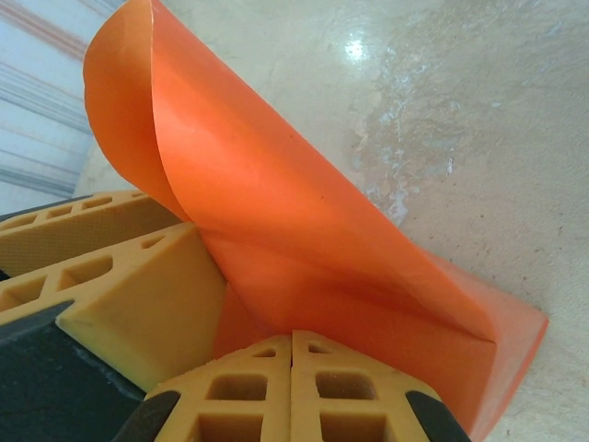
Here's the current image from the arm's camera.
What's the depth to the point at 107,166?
Depth: 53.7 cm.

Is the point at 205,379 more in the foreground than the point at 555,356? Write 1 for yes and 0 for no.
1

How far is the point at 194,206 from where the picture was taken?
The depth is 8.0 cm.

